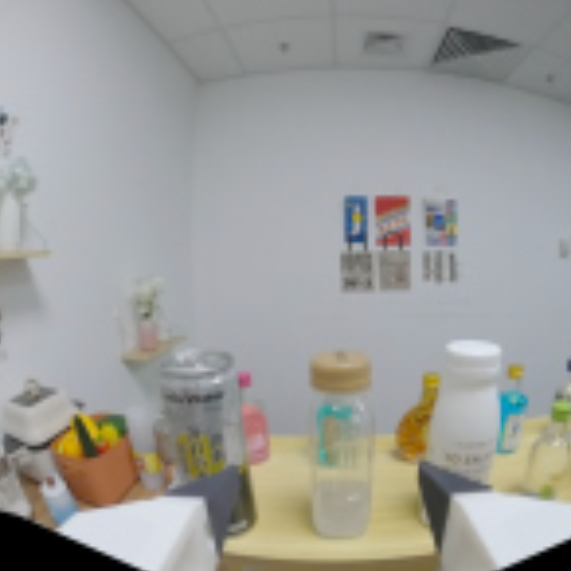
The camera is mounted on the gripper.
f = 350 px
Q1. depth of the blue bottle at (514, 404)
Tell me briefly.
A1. Somewhere near 27.4 cm.

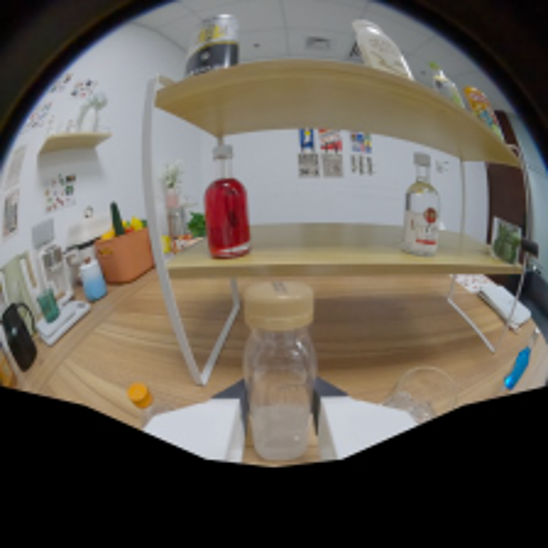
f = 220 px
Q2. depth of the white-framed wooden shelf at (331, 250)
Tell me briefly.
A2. Somewhere near 18.5 cm.

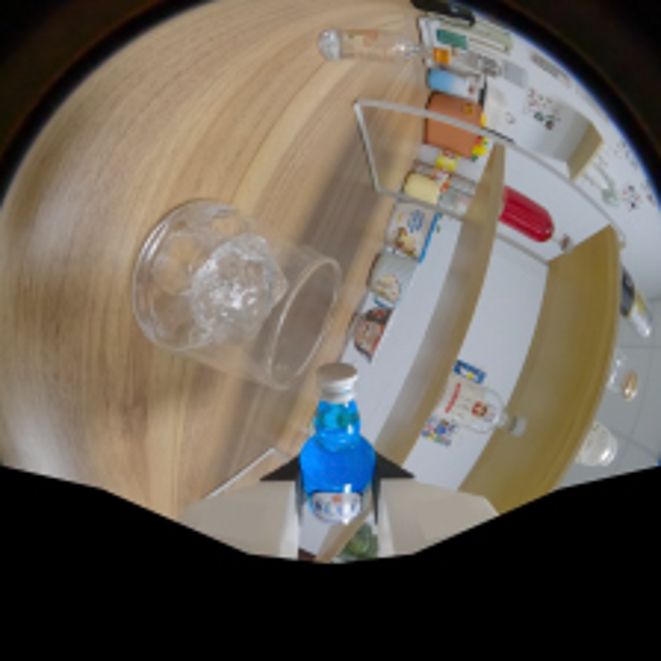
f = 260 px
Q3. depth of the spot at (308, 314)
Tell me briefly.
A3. Somewhere near 14.0 cm.

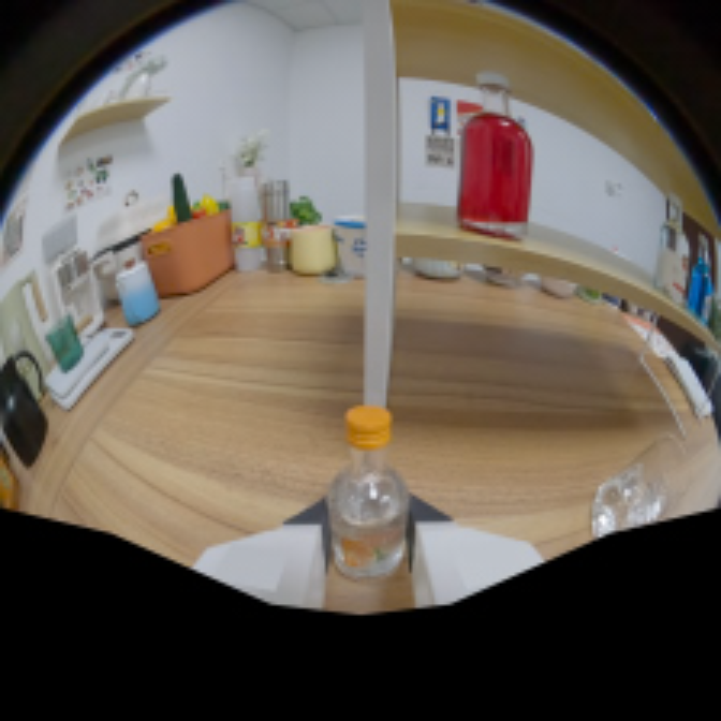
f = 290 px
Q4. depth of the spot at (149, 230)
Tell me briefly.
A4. Somewhere near 44.4 cm.

